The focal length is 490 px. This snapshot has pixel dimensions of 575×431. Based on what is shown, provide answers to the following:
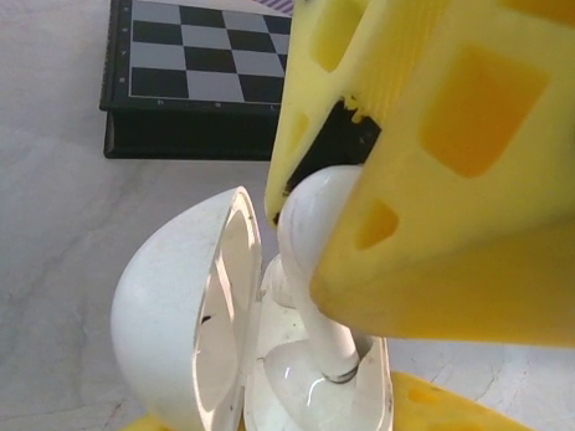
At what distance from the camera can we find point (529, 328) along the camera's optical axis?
4.6cm

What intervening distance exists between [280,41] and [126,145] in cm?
17.9

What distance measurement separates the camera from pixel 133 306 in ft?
0.20

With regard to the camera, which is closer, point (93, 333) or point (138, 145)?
point (93, 333)

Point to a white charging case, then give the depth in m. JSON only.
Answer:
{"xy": [317, 430], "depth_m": 0.060}

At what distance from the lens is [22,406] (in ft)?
0.74

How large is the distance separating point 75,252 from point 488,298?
11.28 inches

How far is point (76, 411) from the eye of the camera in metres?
0.23

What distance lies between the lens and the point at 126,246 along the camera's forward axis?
0.987 feet

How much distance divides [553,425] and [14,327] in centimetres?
29.3

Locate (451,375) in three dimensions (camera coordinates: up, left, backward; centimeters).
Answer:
(-9.2, -9.5, -27.4)

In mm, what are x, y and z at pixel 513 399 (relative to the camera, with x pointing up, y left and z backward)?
(-105, -130, -269)

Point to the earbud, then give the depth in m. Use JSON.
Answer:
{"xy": [308, 231], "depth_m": 0.059}

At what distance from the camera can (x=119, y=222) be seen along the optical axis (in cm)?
31.4

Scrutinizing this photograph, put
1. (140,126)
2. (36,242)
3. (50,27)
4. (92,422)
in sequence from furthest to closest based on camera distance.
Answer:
(50,27) → (140,126) → (36,242) → (92,422)

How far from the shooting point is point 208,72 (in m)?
0.39

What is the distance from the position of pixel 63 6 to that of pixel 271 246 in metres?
0.37

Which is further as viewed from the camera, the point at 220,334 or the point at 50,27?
the point at 50,27

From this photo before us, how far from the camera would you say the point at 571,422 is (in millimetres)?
264
